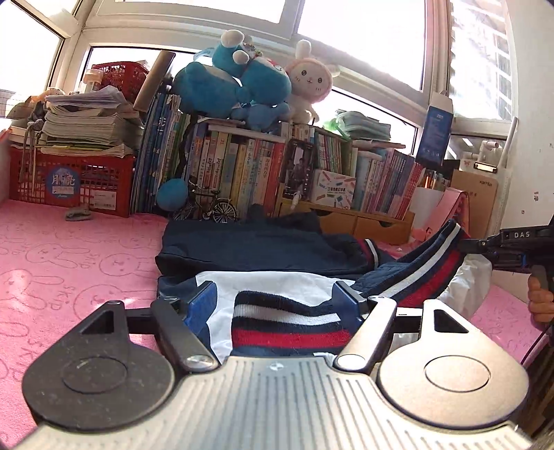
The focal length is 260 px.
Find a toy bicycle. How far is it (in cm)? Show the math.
Position in the image: (218, 210)
Edge pixels: (186, 201), (236, 218)
Size in pixels = √((236 - 186)² + (218 - 201)²) = 53 px
Physical size ≈ 12.7 cm
Depth = focal length · physical size / size in pixels = 260 · 12.7 / 53 = 62.3 cm
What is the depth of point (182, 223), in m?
0.48
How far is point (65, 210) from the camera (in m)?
0.43
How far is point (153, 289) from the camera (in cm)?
28.1
